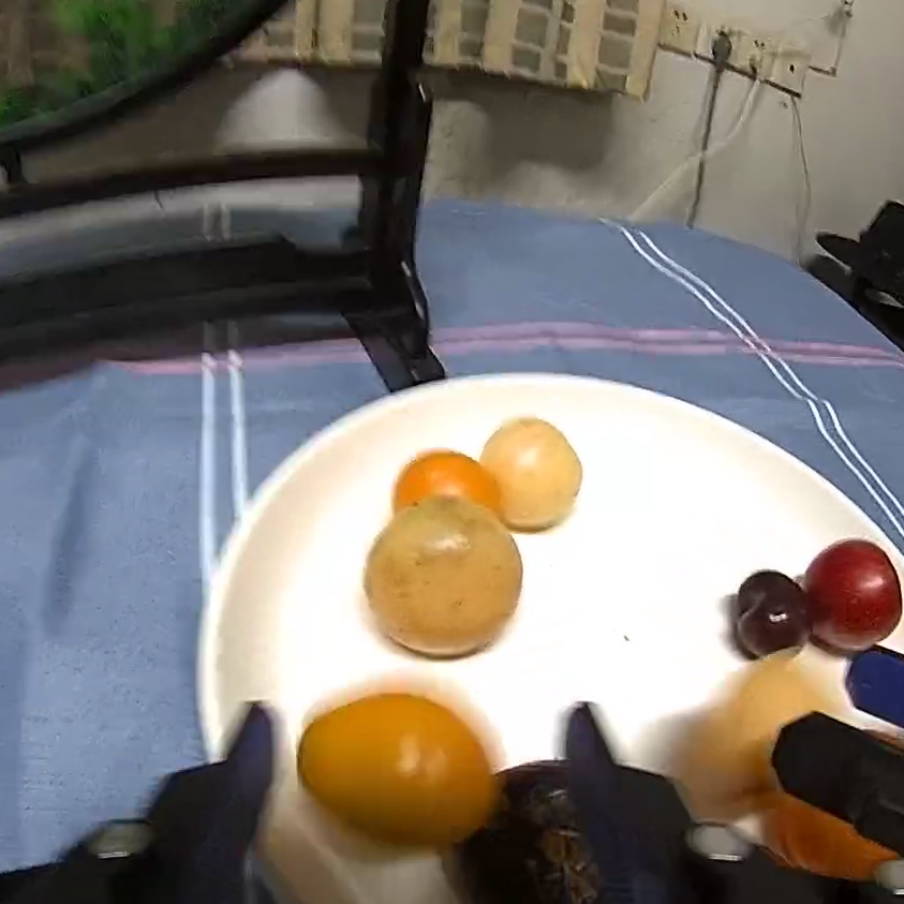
Query: Copying the photo's arrangement of the red plum and the dark wrinkled fruit at pixel (533, 850) onto a shelf, which side would the dark wrinkled fruit at pixel (533, 850) occupy, right or left?
Options: left | right
Result: left
Query: If the dark wrinkled fruit at pixel (533, 850) stays put and the red plum is nudged so they touch, which way is the red plum nudged, left or right, as the camera sees it?
Options: left | right
Result: left
Query: With the origin at the small orange fruit at pixel (394, 767) and x increasing to the right in the image, is the dark cherry at pixel (772, 612)'s x coordinate positive or negative?
Options: negative | positive
Result: positive
Query: If a robot mixed up left and right and fetched what it thought was the right one of the small orange fruit at pixel (394, 767) and the pale apricot-like fruit at pixel (747, 724) in this image, which would it bring, the pale apricot-like fruit at pixel (747, 724) or the small orange fruit at pixel (394, 767)?
Options: the pale apricot-like fruit | the small orange fruit
Result: the small orange fruit
Query: A crop window starts centred on the image; to move it farther from the dark cherry at pixel (772, 612), should it slide left or right?
Options: right | left
Result: left
Query: Suppose a lens blur is added that grows stronger with distance from the camera. Which of the small orange fruit at pixel (394, 767) or the dark cherry at pixel (772, 612) would be more blurred?
Options: the small orange fruit | the dark cherry
Result: the dark cherry
